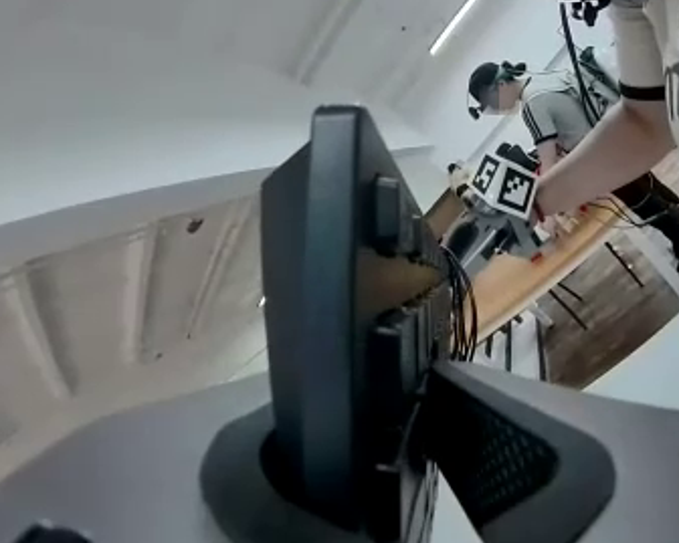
Of the two, the spot at (601, 287) and the spot at (572, 116), the one nearest the camera is the spot at (572, 116).
The range from the camera to the spot at (342, 475) is 68 millimeters.
Of the spot at (607, 122) and the spot at (637, 237), the lower depth value goes to the spot at (607, 122).
Seen from the camera, the spot at (490, 168) lies at a depth of 369 millimeters.
